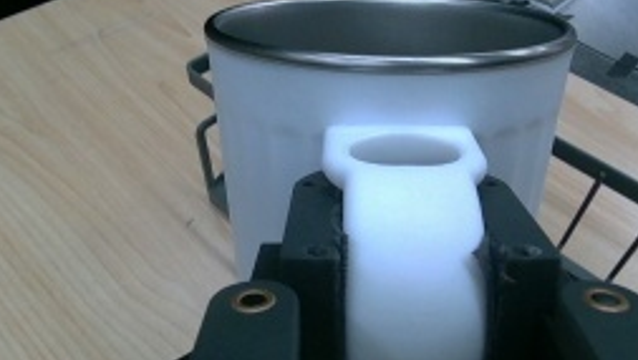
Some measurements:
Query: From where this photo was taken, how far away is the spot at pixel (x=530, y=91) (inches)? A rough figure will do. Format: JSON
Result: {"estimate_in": 4}
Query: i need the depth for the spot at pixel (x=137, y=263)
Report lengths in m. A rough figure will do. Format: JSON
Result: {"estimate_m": 0.32}
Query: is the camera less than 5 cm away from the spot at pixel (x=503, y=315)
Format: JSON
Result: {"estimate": false}
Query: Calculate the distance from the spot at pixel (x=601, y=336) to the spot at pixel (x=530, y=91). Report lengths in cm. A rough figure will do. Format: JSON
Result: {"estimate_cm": 6}
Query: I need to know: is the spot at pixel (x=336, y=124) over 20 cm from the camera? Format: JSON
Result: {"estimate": false}
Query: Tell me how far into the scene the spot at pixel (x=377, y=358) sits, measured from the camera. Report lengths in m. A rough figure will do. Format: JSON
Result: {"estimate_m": 0.08}
